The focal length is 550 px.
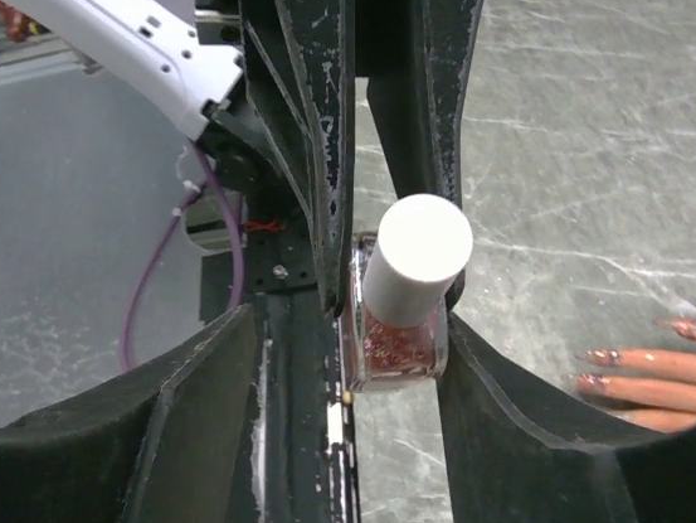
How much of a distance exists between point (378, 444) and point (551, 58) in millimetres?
413

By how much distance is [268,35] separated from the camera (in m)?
0.140

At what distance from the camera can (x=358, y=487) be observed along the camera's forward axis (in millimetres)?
405

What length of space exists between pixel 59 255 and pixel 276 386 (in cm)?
28.3

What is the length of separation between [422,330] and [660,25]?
0.576 meters

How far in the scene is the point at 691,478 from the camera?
36 mm

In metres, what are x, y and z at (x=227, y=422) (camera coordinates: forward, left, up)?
(0.123, 0.027, -0.036)

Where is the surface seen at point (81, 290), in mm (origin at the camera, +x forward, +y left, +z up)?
(537, 260, -28)

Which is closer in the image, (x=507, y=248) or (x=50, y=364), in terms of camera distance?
(x=507, y=248)

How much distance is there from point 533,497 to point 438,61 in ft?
0.293

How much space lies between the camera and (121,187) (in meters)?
0.588

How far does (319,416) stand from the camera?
43.4cm

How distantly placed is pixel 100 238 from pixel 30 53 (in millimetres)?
358

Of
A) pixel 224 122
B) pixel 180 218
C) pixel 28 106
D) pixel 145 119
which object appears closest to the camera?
pixel 224 122

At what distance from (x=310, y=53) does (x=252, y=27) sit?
4.0 cm

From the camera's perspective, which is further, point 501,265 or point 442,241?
point 501,265

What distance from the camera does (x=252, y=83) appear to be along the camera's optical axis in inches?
6.32

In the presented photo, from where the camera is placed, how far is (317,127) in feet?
0.384

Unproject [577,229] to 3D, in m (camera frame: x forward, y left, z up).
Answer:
(0.458, -0.195, 0.027)

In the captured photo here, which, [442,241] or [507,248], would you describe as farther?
[507,248]

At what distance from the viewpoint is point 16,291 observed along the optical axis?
1.819 feet

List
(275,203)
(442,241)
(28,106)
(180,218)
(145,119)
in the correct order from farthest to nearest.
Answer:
(28,106) → (145,119) → (180,218) → (275,203) → (442,241)

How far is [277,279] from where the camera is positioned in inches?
19.18
